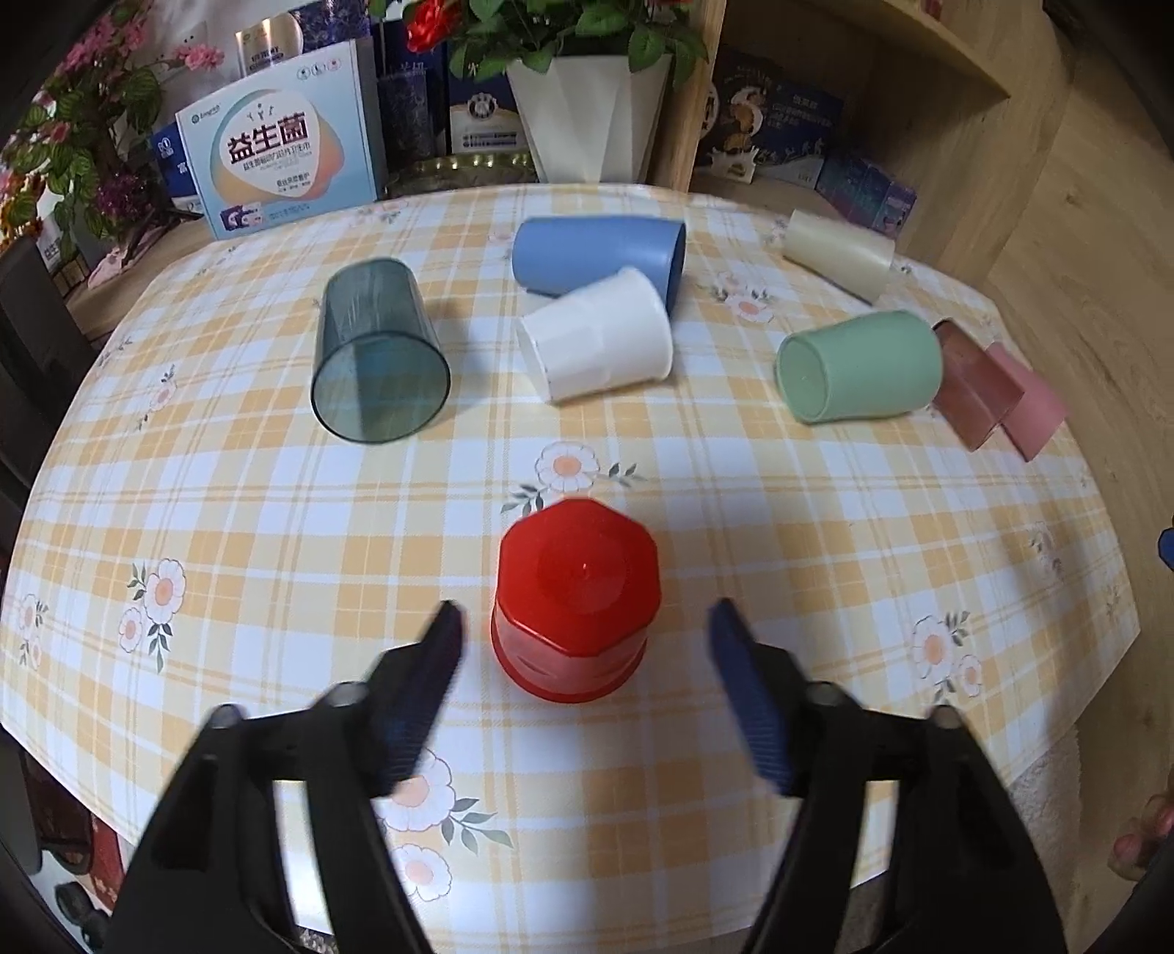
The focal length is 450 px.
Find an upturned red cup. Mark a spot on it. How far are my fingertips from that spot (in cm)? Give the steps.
Where the fingertips would meet: pixel (583, 605), depth ≈ 13.1 cm
Upturned red cup: pixel (577, 596), depth ≈ 11.9 cm
Ahead = object depth − fingertip depth = 11.9 − 13.1 = -1.2 cm
Right of the fingertips ≈ -0.2 cm
Down from the fingertips ≈ -0.5 cm
Straight-line distance = √(ahead² + right² + down²) = √((-1.2)² + (-0.2)² + (-0.5)²) = 1.3 cm
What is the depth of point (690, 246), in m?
0.359
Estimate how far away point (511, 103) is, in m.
0.485
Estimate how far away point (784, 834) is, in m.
0.136
